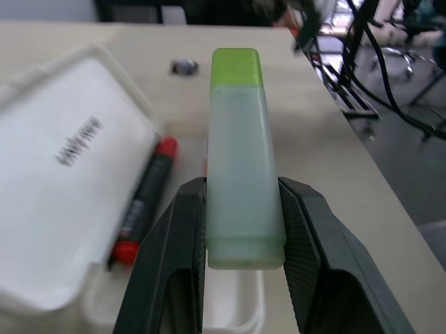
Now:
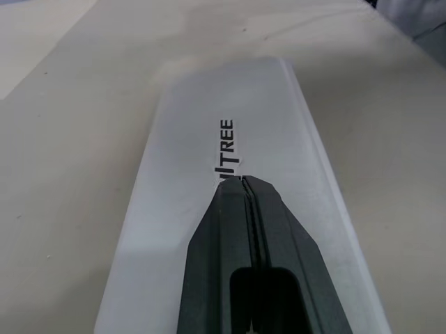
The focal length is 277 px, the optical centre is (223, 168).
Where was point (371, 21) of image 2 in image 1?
[323, 89]
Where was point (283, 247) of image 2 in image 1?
on the gripper
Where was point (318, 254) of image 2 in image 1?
on the gripper
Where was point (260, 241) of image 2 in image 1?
on the gripper
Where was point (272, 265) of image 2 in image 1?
on the gripper
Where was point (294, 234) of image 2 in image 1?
on the gripper
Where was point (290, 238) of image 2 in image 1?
on the gripper
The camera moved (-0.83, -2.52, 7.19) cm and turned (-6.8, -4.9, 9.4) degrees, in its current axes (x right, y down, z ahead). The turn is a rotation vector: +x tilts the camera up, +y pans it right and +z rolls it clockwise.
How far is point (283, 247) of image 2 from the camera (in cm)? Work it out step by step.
Match in image 1: it moves with the camera, so can't triangulate
Depth by eye ≈ 6.2 cm
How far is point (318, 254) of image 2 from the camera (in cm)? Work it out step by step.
Match in image 1: it moves with the camera, so can't triangulate
Depth by eye ≈ 6.2 cm
